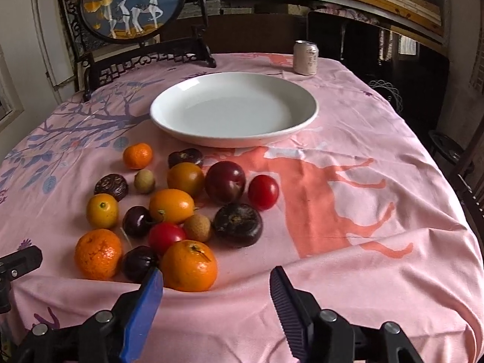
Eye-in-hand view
Which one's further back, the dark round fruit at [237, 222] or the drink can? The drink can is further away.
Confirm or deny: the dark round fruit at [237, 222] is wider than 2.4cm. True or false? true
The white plate — depth? Around 34.4cm.
